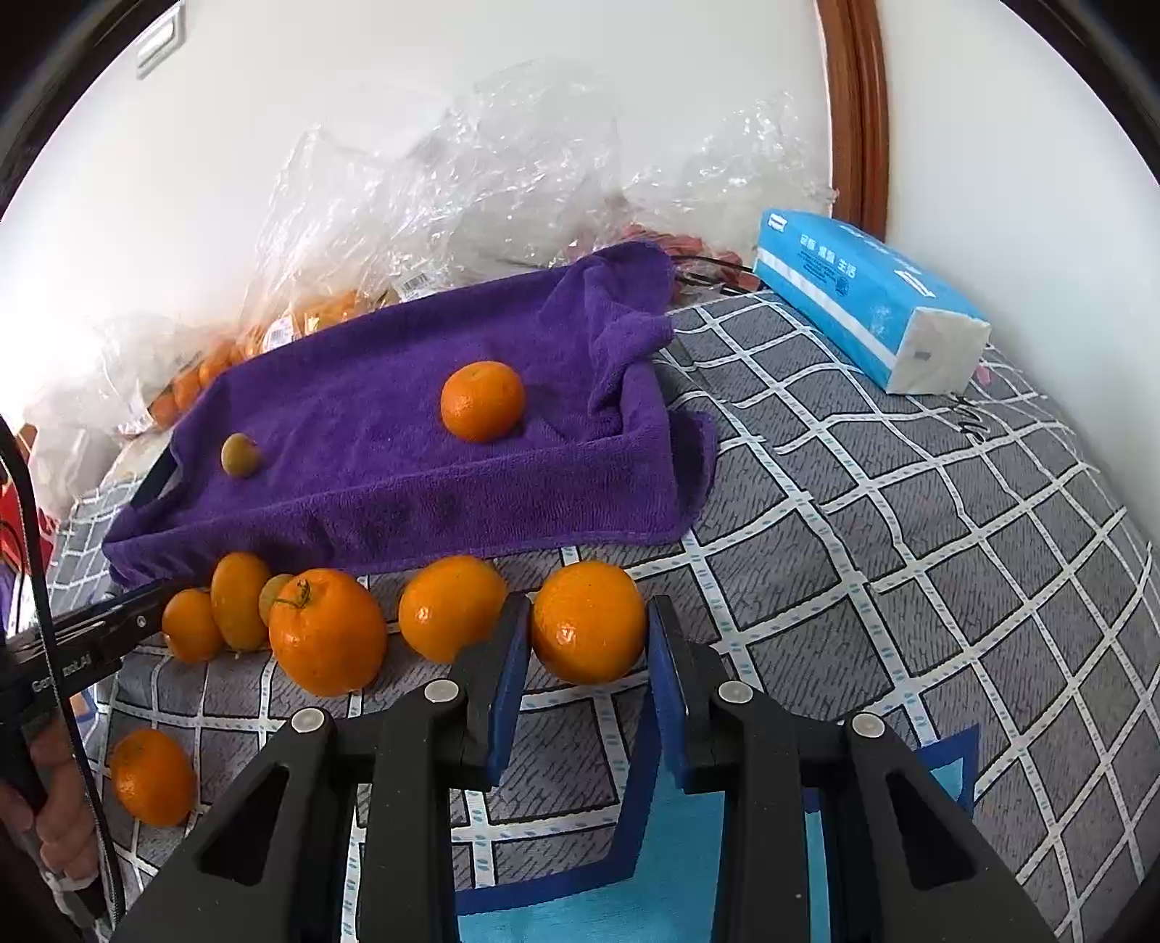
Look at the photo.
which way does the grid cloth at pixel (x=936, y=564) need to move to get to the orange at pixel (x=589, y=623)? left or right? Left.
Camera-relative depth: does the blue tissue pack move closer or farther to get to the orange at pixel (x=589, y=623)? Closer.
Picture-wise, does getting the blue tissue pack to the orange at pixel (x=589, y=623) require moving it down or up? Down.
